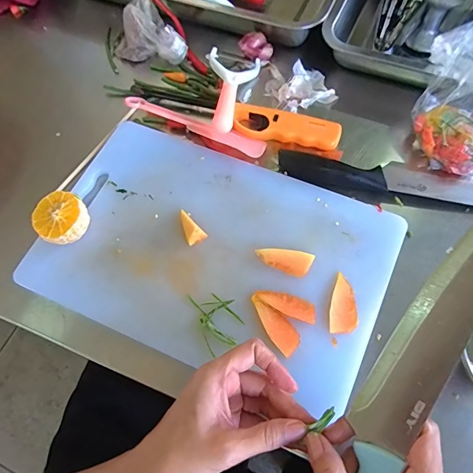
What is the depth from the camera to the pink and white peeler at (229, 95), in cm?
44.7
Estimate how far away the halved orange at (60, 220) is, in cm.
38.8
